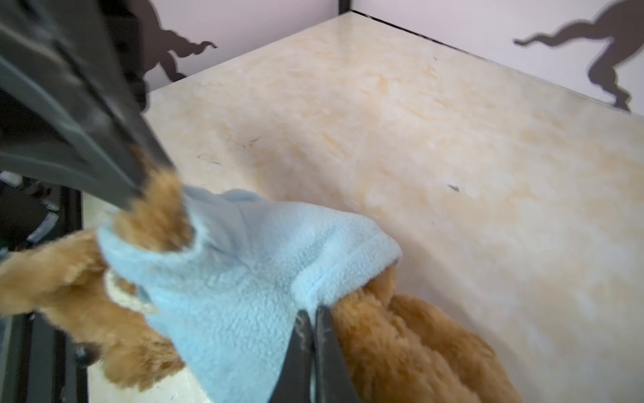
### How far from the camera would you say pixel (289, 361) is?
6.6 centimeters.

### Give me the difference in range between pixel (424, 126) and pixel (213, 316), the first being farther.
26.1 centimeters.

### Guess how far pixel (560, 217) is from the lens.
24.9 centimeters.

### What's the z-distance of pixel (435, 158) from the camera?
31.2 centimeters.

